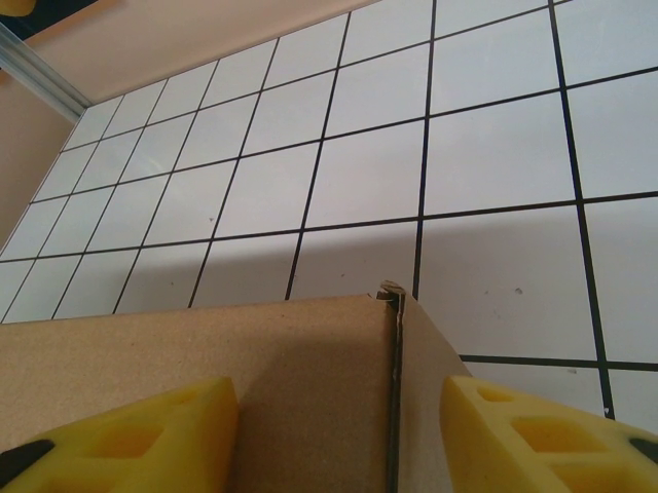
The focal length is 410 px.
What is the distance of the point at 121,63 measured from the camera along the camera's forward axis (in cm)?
65.1

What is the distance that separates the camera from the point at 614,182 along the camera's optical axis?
245 millimetres

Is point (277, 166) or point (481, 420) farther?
point (277, 166)

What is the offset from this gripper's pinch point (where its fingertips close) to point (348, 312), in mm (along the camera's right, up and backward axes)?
(2, 20, -2)

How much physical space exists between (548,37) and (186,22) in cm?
47.2

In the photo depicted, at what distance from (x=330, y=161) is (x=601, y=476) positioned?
328 millimetres

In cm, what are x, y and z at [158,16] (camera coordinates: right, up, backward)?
(-23.9, 32.9, -56.5)

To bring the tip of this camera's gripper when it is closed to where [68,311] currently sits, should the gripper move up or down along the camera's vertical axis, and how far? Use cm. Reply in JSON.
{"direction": "down", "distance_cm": 3.1}

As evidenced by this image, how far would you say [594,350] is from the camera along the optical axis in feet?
0.683

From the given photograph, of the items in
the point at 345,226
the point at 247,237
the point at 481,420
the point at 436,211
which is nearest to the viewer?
the point at 481,420

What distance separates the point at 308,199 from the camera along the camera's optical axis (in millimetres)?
352

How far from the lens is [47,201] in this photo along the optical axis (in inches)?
23.06

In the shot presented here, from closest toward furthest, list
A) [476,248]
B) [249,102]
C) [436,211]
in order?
[476,248] < [436,211] < [249,102]

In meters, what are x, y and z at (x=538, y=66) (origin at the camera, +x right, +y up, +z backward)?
(0.163, 0.144, -0.313)

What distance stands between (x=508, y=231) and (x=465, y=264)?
0.114 ft

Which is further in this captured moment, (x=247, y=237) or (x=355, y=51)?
(x=355, y=51)

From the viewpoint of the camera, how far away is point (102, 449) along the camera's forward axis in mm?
67

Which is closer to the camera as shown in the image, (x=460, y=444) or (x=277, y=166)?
(x=460, y=444)

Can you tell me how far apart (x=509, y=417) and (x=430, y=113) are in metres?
0.310

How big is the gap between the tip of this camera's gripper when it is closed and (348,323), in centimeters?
1.8

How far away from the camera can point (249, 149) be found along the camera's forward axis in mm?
427

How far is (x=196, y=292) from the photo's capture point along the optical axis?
1.178 ft

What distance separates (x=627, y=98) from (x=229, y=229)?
32.3cm

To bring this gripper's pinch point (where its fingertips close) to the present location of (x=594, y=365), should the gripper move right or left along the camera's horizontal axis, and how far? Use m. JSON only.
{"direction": "right", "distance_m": 0.134}

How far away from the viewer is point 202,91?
53.7 centimetres

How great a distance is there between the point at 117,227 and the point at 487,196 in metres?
0.401

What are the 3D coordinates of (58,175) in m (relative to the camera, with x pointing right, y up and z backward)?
(-0.414, 0.116, -0.616)
